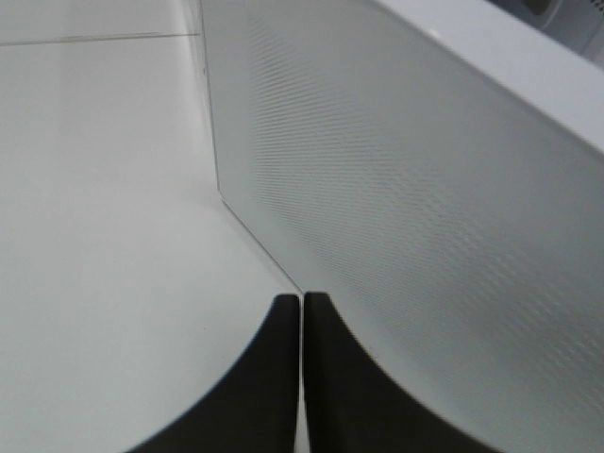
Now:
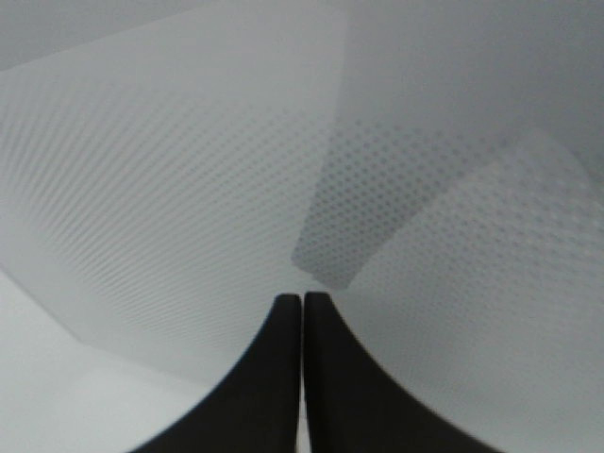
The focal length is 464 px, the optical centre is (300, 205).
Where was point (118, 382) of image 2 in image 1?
[234, 229]
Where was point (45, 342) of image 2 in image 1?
[185, 192]
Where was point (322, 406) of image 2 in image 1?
on the gripper
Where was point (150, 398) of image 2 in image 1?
[255, 244]
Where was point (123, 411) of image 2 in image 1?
[237, 247]
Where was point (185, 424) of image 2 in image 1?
on the gripper
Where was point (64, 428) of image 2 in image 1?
[198, 247]
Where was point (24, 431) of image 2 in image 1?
[170, 242]
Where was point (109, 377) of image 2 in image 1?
[229, 224]
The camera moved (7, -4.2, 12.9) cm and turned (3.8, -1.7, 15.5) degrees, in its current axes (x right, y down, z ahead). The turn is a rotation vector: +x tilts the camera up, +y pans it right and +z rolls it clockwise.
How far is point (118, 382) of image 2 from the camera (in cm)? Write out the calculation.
In image 1: (234, 229)
Lens distortion: small
With the camera's turn undone = (234, 229) rotated by (-3.8, 1.7, -15.5) degrees = (260, 275)
Parallax in x = 260 − 118 = 142 px
Pixels from centre = 260 − 300 = -40 px
Depth = (focal length × move right − pixels from centre × move ahead) / parallax = (464 × 7 − (-40) × 12.9) / 142 = (3248 − (-516)) / 142 = 3764 / 142 = 26.5 cm
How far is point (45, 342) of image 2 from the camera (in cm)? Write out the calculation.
In image 1: (185, 192)
Lens distortion: small
With the camera's turn undone = (185, 192) rotated by (-3.8, 1.7, -15.5) degrees = (204, 252)
Parallax in x = 204 − 45 = 159 px
Pixels from centre = 204 − 300 = -96 px
Depth = (focal length × move right − pixels from centre × move ahead) / parallax = (464 × 7 − (-96) × 12.9) / 159 = (3248 − (-1238.4)) / 159 = 4486.4 / 159 = 28.2 cm
